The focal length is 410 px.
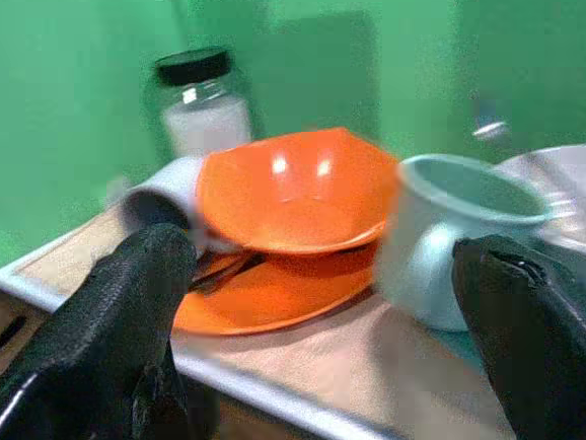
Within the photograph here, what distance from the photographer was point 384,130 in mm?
469

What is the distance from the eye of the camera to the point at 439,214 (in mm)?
188

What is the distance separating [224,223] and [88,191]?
24.6 cm

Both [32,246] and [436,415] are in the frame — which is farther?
[32,246]

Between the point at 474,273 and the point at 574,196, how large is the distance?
0.967 ft

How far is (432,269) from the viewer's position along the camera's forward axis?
0.19 metres

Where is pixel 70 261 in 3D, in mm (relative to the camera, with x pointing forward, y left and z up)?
(421, 229, -42)

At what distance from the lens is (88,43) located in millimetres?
456

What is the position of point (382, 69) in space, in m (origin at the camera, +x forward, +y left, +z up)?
(0.435, -0.095, 0.160)

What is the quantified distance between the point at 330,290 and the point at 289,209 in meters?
0.12

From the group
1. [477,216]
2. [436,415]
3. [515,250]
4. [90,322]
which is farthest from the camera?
[436,415]

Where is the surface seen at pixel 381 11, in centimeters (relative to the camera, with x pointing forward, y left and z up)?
(40.7, -8.9, 20.8)

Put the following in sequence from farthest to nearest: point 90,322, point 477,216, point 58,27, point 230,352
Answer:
point 58,27 > point 230,352 > point 477,216 > point 90,322

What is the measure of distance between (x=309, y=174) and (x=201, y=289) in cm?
16.3

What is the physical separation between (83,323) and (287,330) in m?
0.24

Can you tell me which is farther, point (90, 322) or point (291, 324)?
point (291, 324)

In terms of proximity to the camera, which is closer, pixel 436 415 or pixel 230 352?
pixel 436 415

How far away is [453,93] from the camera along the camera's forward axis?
0.41 meters

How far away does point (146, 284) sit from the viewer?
74 millimetres

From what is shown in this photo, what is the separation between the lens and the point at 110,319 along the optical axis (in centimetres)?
6.2

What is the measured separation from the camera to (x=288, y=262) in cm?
35.4

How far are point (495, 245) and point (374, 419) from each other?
0.587ft

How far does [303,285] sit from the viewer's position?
32.4cm
